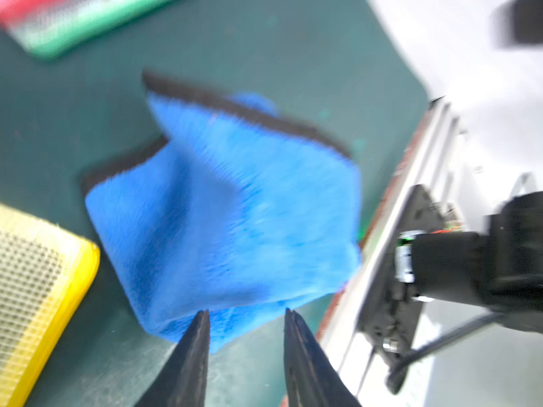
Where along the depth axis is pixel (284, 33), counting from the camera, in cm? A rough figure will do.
23 cm
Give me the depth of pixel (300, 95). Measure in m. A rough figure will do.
0.23 m
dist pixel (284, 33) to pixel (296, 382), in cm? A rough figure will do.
27 cm
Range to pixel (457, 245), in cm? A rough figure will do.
21 cm
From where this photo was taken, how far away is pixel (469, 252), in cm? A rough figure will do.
20 cm
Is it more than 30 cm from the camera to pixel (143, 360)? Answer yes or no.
No
